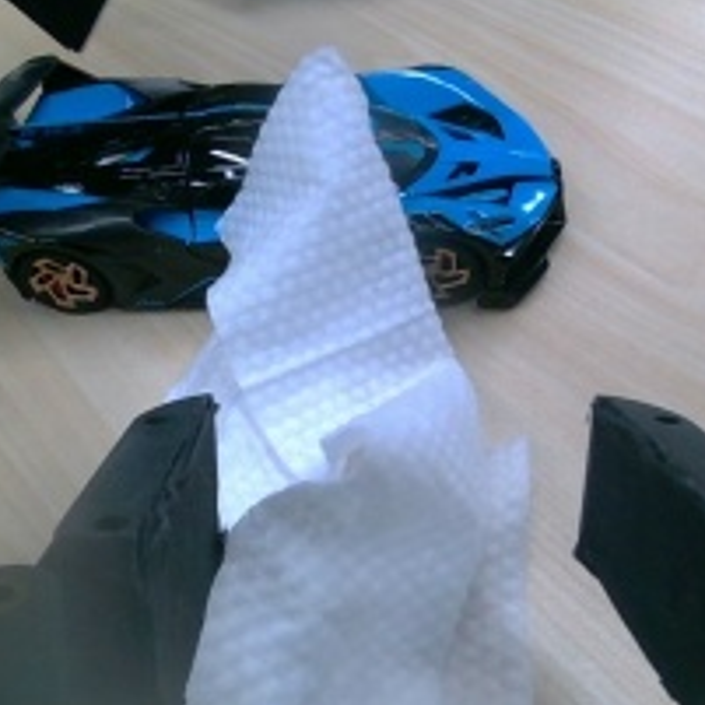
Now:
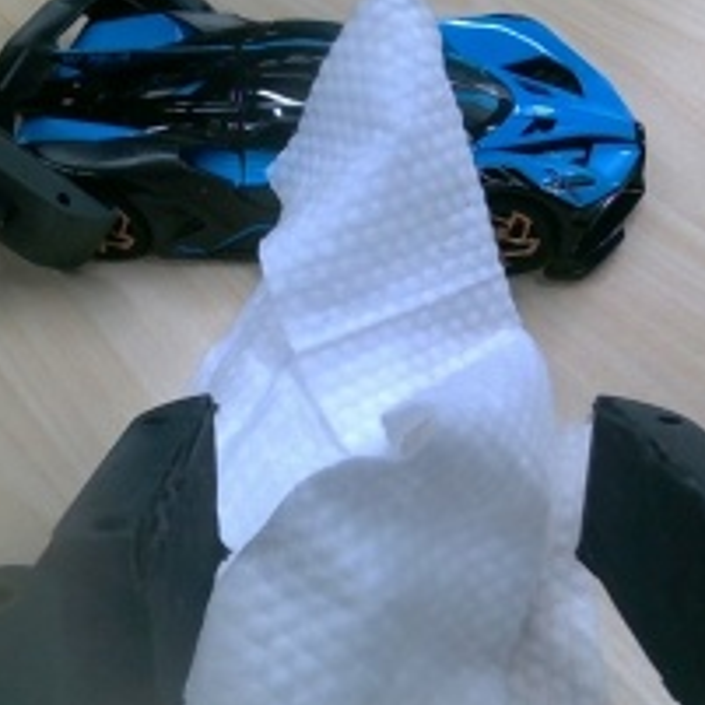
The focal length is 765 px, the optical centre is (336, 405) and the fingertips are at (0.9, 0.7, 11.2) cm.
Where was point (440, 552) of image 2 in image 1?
[377, 564]
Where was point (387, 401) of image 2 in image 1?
[327, 429]
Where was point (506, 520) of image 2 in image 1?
[438, 533]
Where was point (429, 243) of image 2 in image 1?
[363, 285]
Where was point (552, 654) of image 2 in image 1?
[485, 655]
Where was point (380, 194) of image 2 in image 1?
[315, 243]
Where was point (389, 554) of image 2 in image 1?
[330, 567]
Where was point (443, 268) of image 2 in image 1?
[377, 307]
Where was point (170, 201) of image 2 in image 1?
[127, 260]
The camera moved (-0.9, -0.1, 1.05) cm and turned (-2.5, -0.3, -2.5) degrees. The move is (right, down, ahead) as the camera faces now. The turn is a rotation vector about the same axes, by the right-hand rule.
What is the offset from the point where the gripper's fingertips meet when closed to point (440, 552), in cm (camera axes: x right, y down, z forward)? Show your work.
In image 1: (377, 564)
Lens distortion: small
With the camera's turn undone = (377, 564) rotated by (2.5, 0.3, 2.5) degrees = (374, 531)
Parallax in x = 374 - 440 = -66 px
Pixels from centre = 374 - 336 = 38 px
Depth = (focal length * move right - pixels from centre * move ahead) / parallax = (765 * (-0.9) - 38 * 1.05) / (-66) = (-688.5 - 39.9) / (-66) = -728.4 / (-66) = 11.0 cm
Right of the camera = (x - centre x) * depth / focal length = (440 - 336) * 11.0 / 765 = 1.5 cm
Down from the camera = (y - centre y) * depth / focal length = (552 - 405) * 11.0 / 765 = 2.1 cm
Offset = (right, down, depth) - fingertips = (1.5, 2.1, 11.0) - (0.9, 0.7, 11.2) = (0.6, 1.4, -0.2) cm
If I closed now, would that point be between the fingertips? maybe
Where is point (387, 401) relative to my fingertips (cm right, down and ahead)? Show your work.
In image 1: (327, 429)
Lens distortion: small
With the camera's turn undone = (327, 429) rotated by (2.5, 0.3, 2.5) degrees = (331, 395)
Parallax in x = 331 - 387 = -56 px
Pixels from centre = 331 - 336 = -5 px
Depth = (focal length * move right - pixels from centre * move ahead) / parallax = (765 * (-0.9) - (-5) * 1.05) / (-56) = (-688.5 - (-5.25)) / (-56) = -683.25 / (-56) = 12.2 cm
Right of the camera = (x - centre x) * depth / focal length = (387 - 336) * 12.2 / 765 = 0.8 cm
Down from the camera = (y - centre y) * depth / focal length = (401 - 405) * 12.2 / 765 = -0.1 cm
Offset = (right, down, depth) - fingertips = (0.8, -0.1, 12.2) - (0.9, 0.7, 11.2) = (-0.1, -0.8, 1.0) cm
If I closed now, would that point be between the fingertips? maybe
